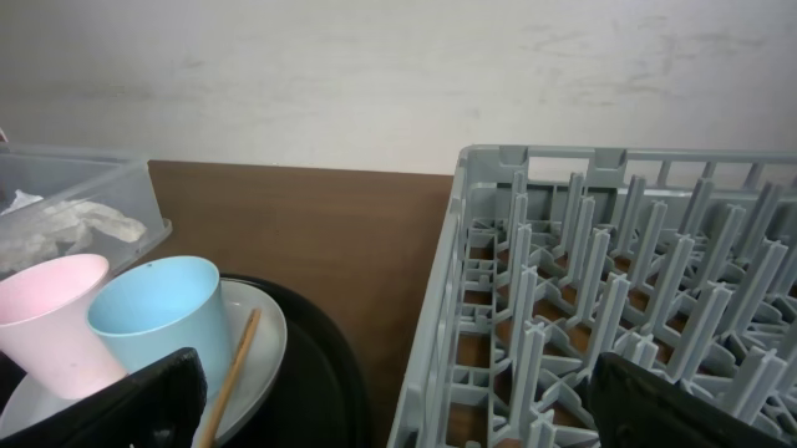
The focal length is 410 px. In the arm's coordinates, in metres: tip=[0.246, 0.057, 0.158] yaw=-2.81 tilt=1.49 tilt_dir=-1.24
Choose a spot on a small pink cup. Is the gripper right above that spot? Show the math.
Small pink cup: at (51, 344)
Spot straight below the gripper: below the image
Offset right in the image ≈ -0.221 m
Offset up in the image ≈ 0.114 m
Image right, in the arm's axes = (cos(yaw), sin(yaw)) = (cos(-2.81), sin(-2.81)) = (-0.946, -0.326)
Image up, in the arm's axes = (-sin(yaw), cos(yaw)) = (0.326, -0.946)
Move = offset right * image right + offset up * image up = -0.221 * (-0.946, -0.326) + 0.114 * (0.326, -0.946) = (0.246, -0.036) m
Goal = tip + move = (0.246, 0.057) + (0.246, -0.036) = (0.492, 0.021) m
Length of the move = sqrt(0.246^2 + (-0.036)^2) = 0.249 m
Lined up (within 0.02 m)? 0.249 >= 0.02, so no
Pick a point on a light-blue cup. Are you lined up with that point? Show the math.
Light-blue cup: at (156, 310)
Spot straight below the gripper: below the image
Offset right in the image ≈ -0.173 m
Offset up in the image ≈ 0.147 m
Image right, in the arm's axes = (cos(yaw), sin(yaw)) = (cos(-2.81), sin(-2.81)) = (-0.946, -0.326)
Image up, in the arm's axes = (-sin(yaw), cos(yaw)) = (0.326, -0.946)
Move = offset right * image right + offset up * image up = -0.173 * (-0.946, -0.326) + 0.147 * (0.326, -0.946) = (0.212, -0.083) m
Goal = tip + move = (0.246, 0.057) + (0.212, -0.083) = (0.458, -0.026) m
Length of the move = sqrt(0.212^2 + (-0.083)^2) = 0.228 m
Lined up (within 0.02 m)? 0.228 >= 0.02, so no
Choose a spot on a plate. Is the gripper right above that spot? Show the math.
Plate: at (31, 405)
Spot straight below the gripper: below the image
Offset right in the image ≈ -0.256 m
Offset up in the image ≈ 0.110 m
Image right, in the arm's axes = (cos(yaw), sin(yaw)) = (cos(-2.81), sin(-2.81)) = (-0.946, -0.326)
Image up, in the arm's axes = (-sin(yaw), cos(yaw)) = (0.326, -0.946)
Move = offset right * image right + offset up * image up = -0.256 * (-0.946, -0.326) + 0.110 * (0.326, -0.946) = (0.278, -0.021) m
Goal = tip + move = (0.246, 0.057) + (0.278, -0.021) = (0.524, 0.036) m
Length of the move = sqrt(0.278^2 + (-0.021)^2) = 0.279 m
Lined up (within 0.02 m)? 0.279 >= 0.02, so no
